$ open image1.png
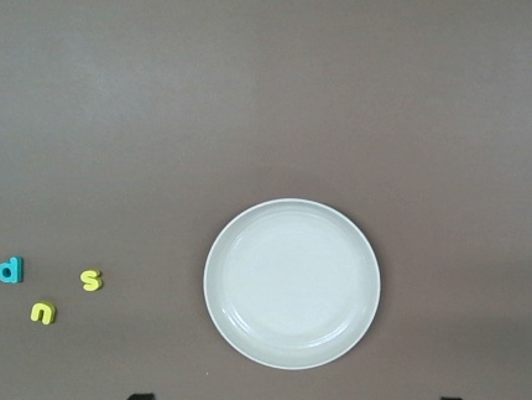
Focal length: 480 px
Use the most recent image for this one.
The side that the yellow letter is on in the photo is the left.
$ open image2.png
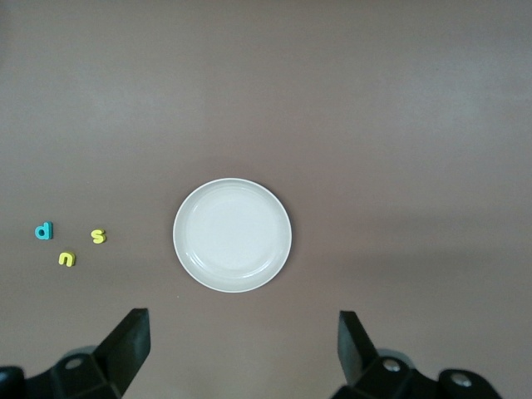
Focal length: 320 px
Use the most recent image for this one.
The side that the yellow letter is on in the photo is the left.
